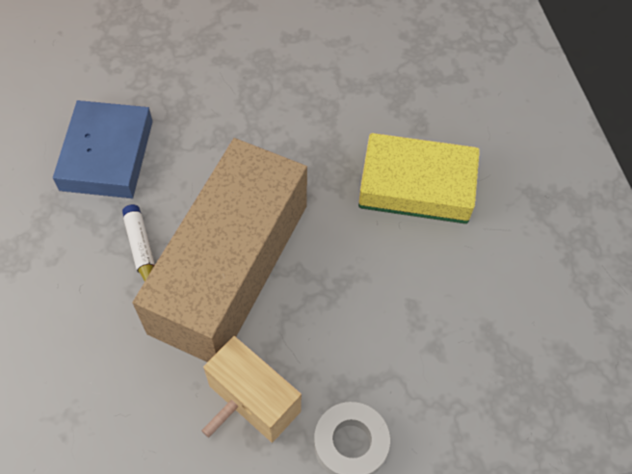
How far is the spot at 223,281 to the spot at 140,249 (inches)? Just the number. 4.6
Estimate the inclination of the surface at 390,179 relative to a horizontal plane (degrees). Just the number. 0
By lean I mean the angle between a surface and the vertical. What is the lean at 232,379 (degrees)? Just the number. 90
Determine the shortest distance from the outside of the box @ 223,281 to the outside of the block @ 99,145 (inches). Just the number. 3.3
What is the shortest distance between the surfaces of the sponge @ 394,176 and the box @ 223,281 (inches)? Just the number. 2.0
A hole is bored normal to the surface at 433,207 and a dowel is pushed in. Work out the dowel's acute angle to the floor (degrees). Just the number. 1
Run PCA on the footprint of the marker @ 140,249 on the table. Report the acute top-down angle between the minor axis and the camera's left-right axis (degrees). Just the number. 20
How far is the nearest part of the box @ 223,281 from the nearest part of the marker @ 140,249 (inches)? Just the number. 0.5
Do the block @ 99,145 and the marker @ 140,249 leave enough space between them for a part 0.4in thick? Yes.
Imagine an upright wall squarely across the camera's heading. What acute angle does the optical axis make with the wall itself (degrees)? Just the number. 29
